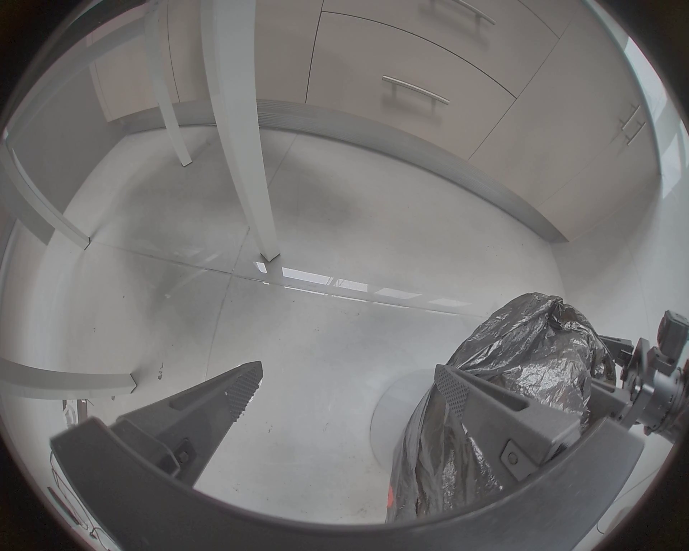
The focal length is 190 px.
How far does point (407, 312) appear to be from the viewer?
1.064 ft

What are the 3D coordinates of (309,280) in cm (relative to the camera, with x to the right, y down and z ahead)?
(-5.5, 0.7, 30.7)

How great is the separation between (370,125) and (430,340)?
1.781 feet

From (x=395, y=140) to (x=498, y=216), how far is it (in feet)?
1.566

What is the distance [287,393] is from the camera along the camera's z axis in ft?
0.767

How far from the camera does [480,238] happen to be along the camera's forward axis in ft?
1.520

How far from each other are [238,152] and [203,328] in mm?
251

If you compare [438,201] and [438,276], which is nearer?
[438,276]

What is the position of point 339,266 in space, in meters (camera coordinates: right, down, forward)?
(-0.006, -0.018, 0.329)

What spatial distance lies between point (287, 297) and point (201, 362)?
16.9 cm

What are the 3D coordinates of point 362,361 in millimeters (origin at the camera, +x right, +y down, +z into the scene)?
(31, 134, 276)

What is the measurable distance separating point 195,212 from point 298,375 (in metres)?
0.364

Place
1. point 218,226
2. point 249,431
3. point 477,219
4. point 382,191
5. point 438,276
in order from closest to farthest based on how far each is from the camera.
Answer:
point 249,431 → point 218,226 → point 438,276 → point 382,191 → point 477,219

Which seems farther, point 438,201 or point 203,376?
point 438,201

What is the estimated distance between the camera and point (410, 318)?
0.321 m

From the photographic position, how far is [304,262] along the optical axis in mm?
317

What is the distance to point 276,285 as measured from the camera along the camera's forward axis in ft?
0.958

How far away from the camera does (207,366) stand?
219mm

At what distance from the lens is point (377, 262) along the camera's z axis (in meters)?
0.350

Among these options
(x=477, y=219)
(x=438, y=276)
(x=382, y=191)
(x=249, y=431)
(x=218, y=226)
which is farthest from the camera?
(x=477, y=219)

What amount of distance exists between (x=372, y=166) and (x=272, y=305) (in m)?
0.438

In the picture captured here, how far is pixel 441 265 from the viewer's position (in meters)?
0.385

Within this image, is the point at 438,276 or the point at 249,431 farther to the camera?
the point at 438,276
